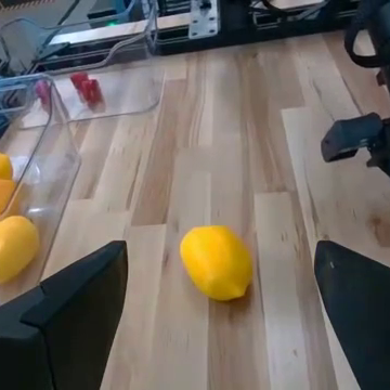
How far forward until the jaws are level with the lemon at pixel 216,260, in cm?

Something like 13.0 cm.

